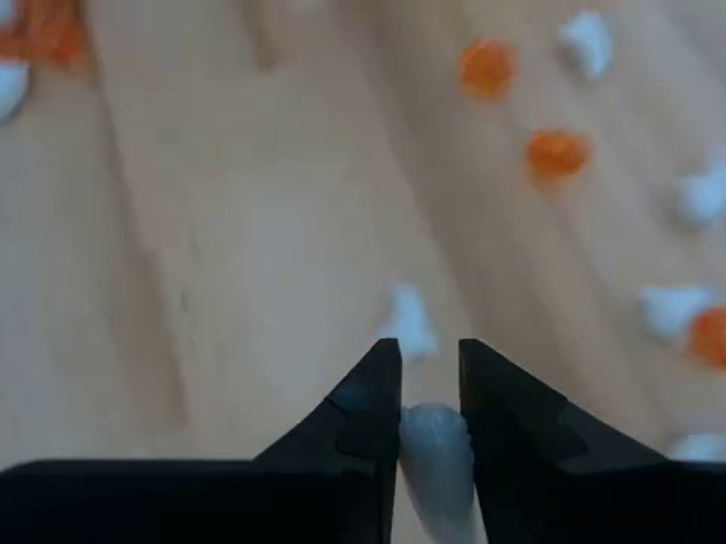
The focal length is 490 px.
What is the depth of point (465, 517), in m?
0.097
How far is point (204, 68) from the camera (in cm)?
22.7
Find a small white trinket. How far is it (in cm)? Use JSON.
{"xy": [583, 32], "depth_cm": 20.9}
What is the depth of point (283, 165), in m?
0.210
